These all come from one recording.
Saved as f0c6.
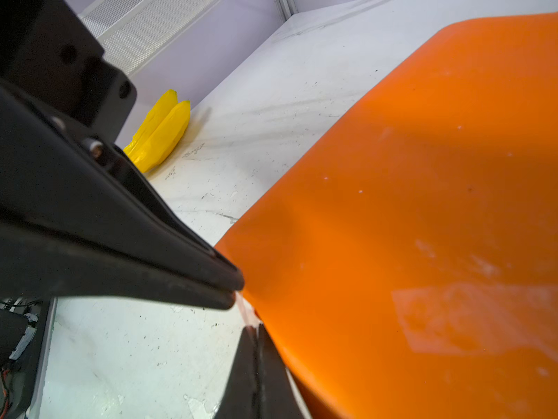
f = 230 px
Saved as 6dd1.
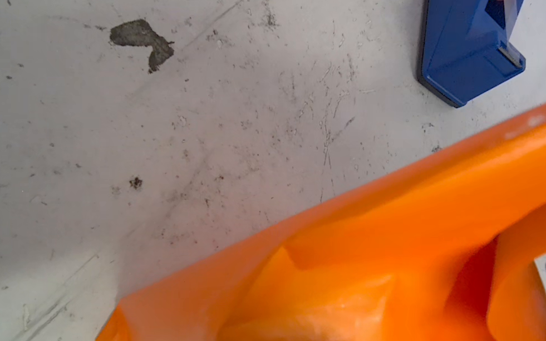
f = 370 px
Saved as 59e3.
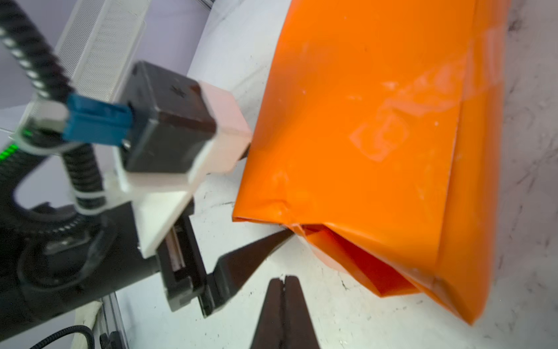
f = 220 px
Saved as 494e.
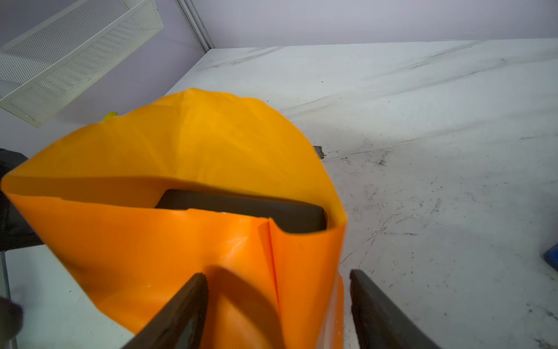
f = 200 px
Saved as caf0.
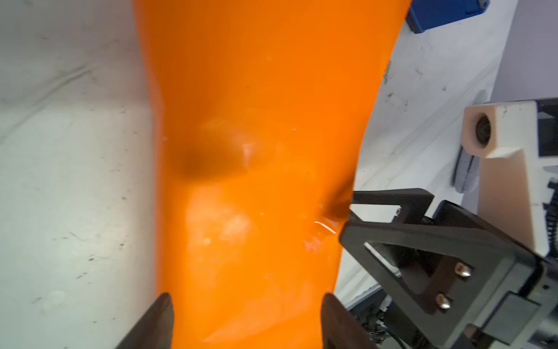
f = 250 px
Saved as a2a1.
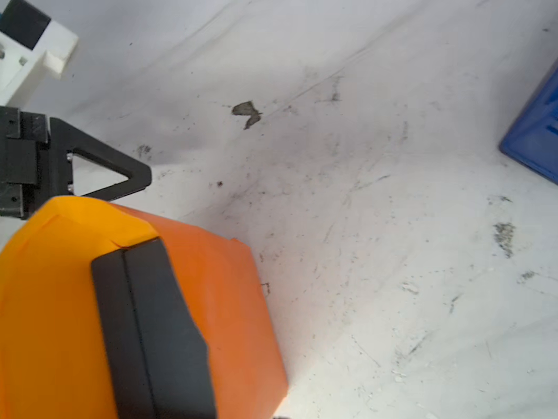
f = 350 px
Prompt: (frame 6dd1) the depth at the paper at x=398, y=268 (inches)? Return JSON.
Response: {"estimate_in": 4}

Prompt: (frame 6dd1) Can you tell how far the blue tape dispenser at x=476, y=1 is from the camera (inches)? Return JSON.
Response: {"estimate_in": 12}

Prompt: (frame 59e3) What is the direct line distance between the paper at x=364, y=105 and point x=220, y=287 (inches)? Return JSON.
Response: {"estimate_in": 5}

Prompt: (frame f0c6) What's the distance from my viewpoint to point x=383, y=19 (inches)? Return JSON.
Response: {"estimate_in": 15}

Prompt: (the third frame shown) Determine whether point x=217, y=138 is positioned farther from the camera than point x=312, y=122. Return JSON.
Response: {"estimate": false}

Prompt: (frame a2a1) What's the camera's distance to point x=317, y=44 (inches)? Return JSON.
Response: {"estimate_in": 14}

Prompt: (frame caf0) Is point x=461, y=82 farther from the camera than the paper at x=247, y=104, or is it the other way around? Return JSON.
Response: {"estimate": "point x=461, y=82"}

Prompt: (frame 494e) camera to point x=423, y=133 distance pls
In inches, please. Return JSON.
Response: {"estimate_in": 10}

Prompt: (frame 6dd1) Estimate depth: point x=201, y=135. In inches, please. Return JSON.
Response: {"estimate_in": 9}

